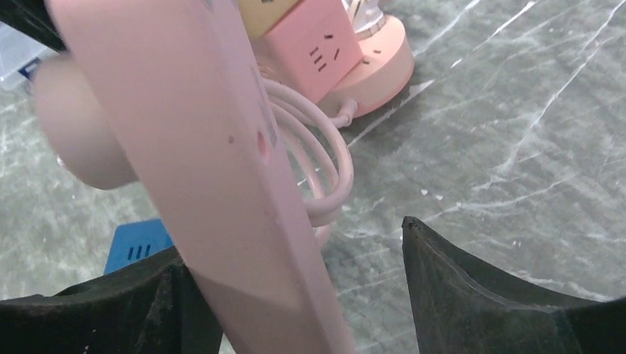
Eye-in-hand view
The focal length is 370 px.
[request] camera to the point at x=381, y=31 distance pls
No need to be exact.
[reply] around 25 cm
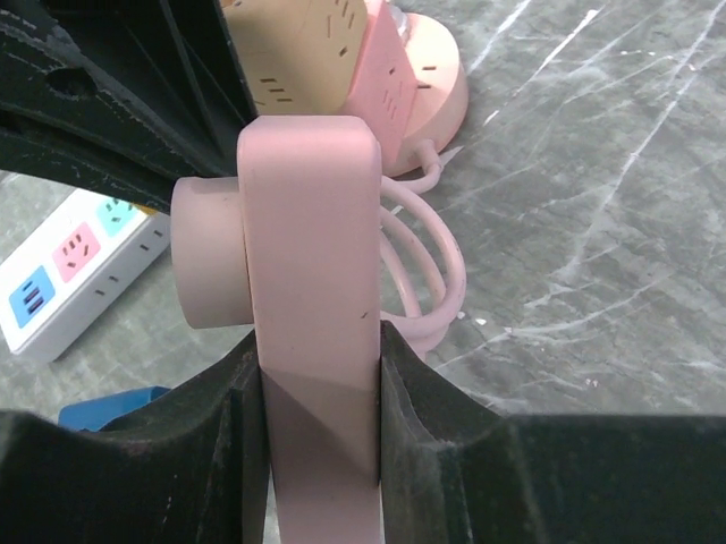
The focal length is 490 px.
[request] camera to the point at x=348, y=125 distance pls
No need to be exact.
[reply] around 10 cm
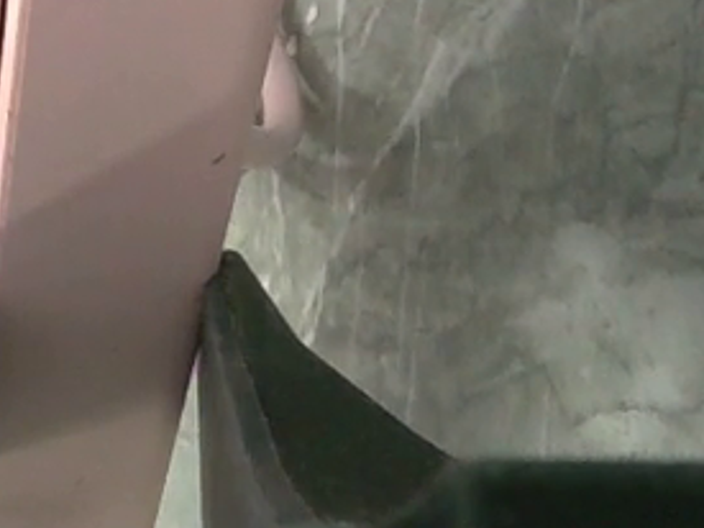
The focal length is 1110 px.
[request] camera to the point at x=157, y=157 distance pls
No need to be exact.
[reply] around 12 cm
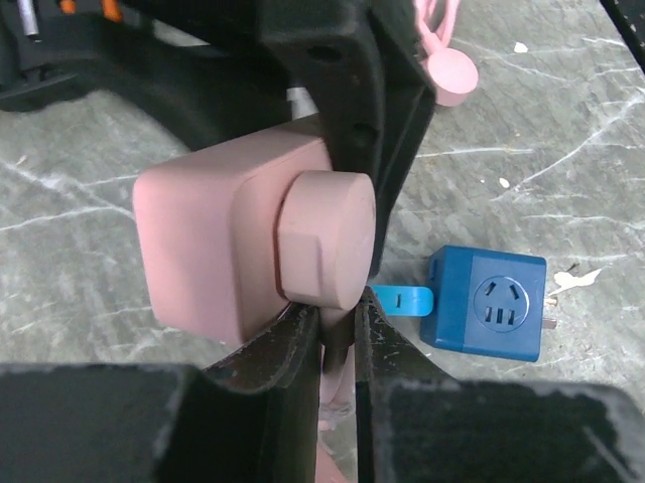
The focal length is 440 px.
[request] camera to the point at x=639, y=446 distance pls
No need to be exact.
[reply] around 3 cm
